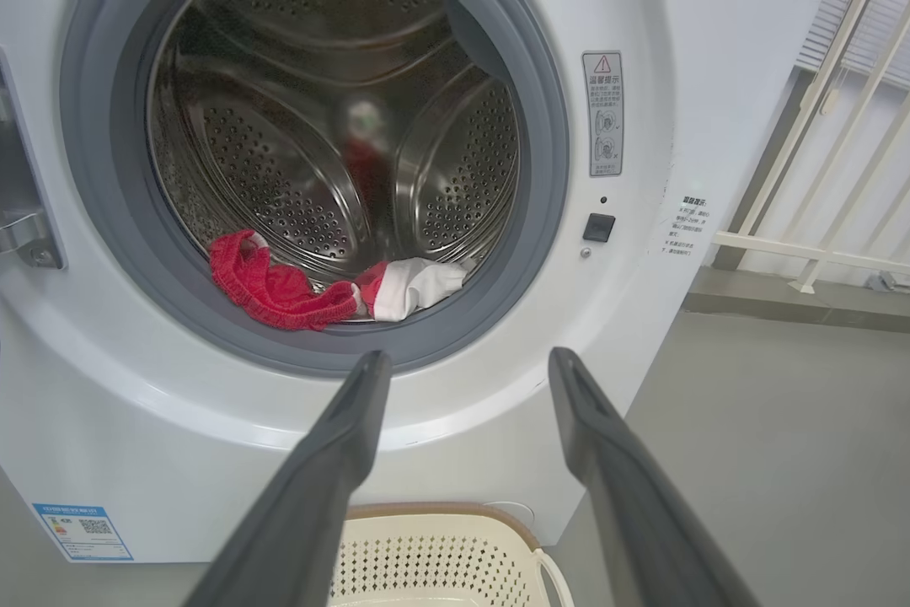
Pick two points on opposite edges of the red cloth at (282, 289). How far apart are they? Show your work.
Actual size ≈ 13.3 cm
Edge pixels: (210, 251), (340, 321)
Apparent size = √((340 − 210)² + (321 − 251)²) = 148 px
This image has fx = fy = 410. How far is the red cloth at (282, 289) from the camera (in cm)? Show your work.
Depth = focal length × actual size / apparent size = 410 × 13.3 / 148 = 36.8 cm
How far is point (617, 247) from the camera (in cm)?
34.3
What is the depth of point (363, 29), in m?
0.501
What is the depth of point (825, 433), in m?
0.944
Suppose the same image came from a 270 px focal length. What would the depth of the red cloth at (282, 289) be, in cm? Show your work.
Depth = focal length × actual size / apparent size = 270 × 13.3 / 148 = 24.3 cm
